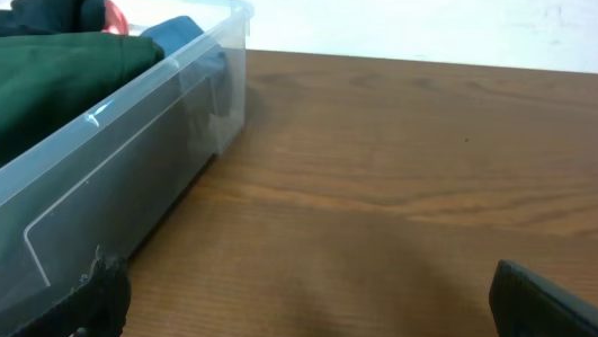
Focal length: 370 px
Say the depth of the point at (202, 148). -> 35.0 cm
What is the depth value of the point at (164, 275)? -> 28.1 cm
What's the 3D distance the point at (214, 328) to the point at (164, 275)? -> 6.1 cm
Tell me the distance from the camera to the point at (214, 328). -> 24.9 cm
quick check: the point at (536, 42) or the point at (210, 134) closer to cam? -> The point at (210, 134)
